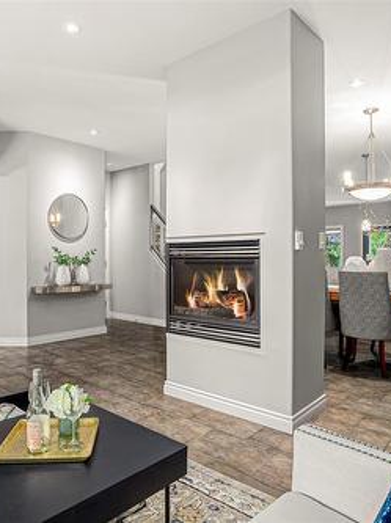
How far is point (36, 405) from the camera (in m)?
1.48
